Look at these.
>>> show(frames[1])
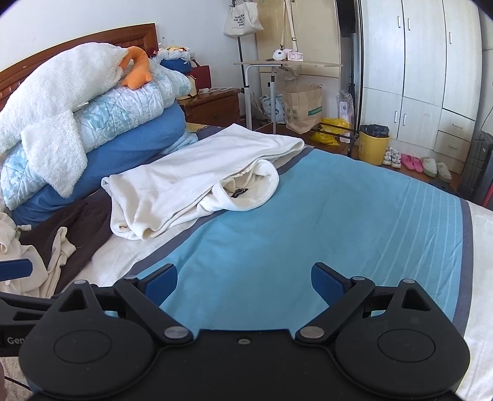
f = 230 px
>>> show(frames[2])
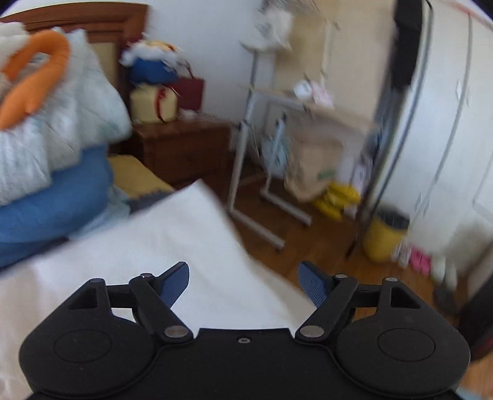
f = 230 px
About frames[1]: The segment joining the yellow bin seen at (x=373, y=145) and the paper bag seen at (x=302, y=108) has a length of 21.4 inches.
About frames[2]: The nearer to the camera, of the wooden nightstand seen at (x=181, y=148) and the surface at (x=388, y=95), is the wooden nightstand seen at (x=181, y=148).
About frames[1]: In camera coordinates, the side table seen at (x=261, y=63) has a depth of 44.3 inches.
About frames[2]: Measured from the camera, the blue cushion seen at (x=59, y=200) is 11.9 inches away.
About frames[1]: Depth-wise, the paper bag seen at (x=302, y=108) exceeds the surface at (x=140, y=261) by 40.7 inches.
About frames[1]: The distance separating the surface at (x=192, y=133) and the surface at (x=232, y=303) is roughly 28.7 inches.
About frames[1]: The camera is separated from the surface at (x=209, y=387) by 1.5 inches.
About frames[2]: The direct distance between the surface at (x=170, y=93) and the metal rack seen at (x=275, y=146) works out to 27.0 inches.
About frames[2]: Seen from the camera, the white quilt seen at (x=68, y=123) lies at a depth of 9.7 inches.
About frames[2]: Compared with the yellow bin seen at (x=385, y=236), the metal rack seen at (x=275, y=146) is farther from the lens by 9.7 inches.
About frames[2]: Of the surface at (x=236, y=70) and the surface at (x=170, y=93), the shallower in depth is the surface at (x=170, y=93).
